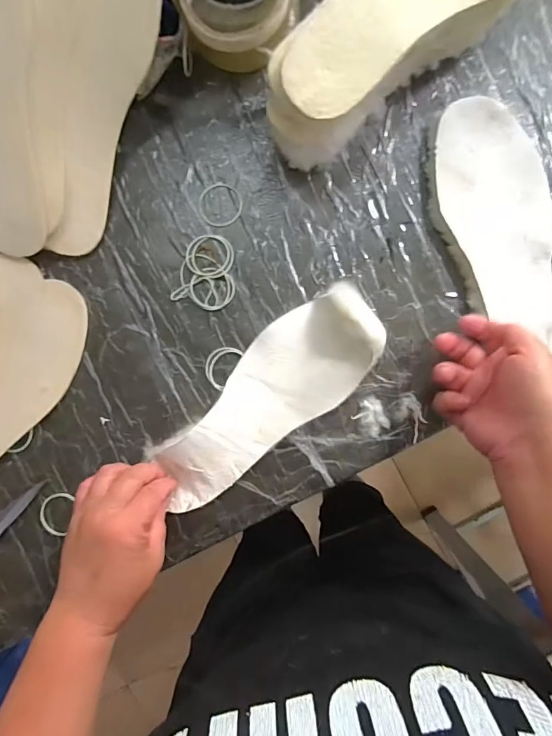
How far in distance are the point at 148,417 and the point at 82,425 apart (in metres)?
0.07

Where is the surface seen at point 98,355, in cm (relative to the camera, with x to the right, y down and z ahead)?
(-17.6, -1.2, 40.9)

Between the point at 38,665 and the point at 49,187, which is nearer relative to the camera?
the point at 38,665

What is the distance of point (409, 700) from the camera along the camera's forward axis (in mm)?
211

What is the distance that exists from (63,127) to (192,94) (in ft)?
0.40

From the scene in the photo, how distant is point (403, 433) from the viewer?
406 mm

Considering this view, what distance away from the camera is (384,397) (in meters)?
0.41

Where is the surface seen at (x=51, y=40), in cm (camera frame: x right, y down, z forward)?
(-17.9, -26.0, 32.1)

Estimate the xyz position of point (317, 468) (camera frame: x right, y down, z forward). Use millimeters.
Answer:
(39, 96, 405)

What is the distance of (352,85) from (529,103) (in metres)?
0.20

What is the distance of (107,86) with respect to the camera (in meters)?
0.34

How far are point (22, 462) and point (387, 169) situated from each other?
45.6 cm

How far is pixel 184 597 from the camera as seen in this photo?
1200 mm

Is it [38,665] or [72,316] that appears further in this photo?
[72,316]

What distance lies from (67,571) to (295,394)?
23.8cm

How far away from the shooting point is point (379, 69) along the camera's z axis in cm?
30.9

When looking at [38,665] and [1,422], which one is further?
[1,422]

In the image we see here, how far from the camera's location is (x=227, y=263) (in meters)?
0.40

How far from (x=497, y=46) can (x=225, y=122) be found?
0.26 metres

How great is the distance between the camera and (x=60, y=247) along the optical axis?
0.39 m

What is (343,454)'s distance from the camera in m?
0.41
